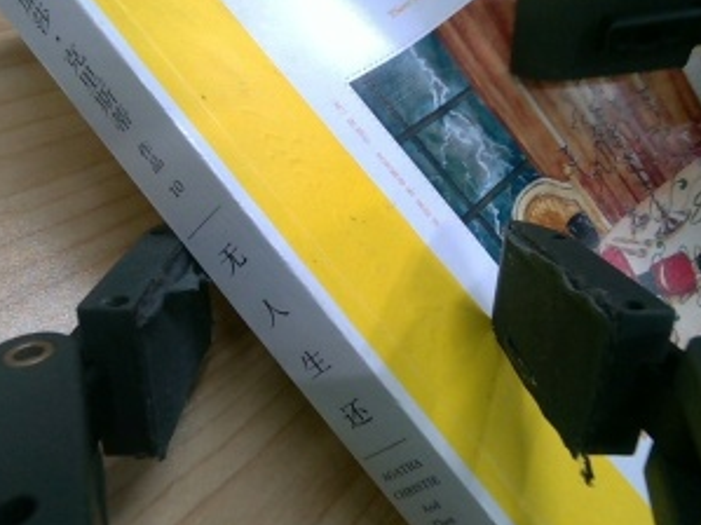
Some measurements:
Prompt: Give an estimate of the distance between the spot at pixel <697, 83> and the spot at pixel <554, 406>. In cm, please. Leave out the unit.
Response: 14.4

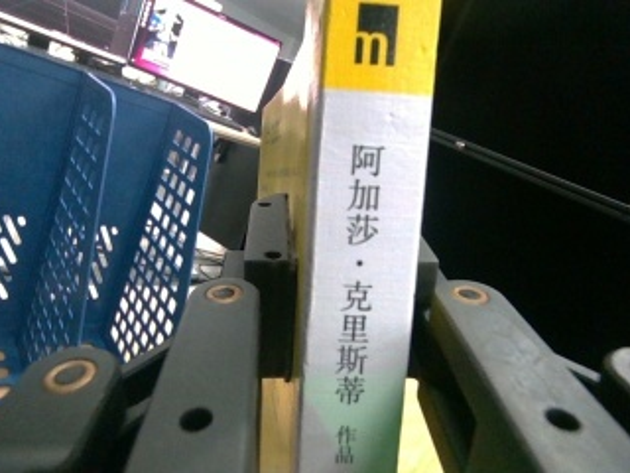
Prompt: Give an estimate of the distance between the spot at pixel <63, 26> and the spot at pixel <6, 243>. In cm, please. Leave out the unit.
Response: 166.9

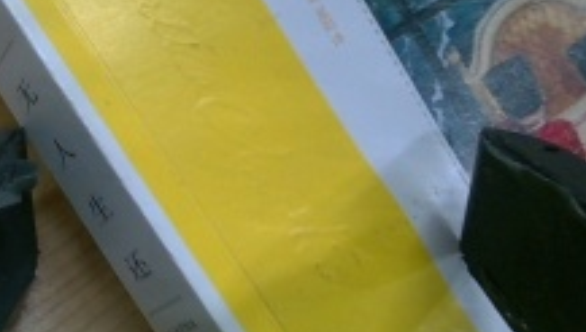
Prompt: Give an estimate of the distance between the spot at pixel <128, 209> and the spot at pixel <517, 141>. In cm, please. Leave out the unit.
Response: 6.1

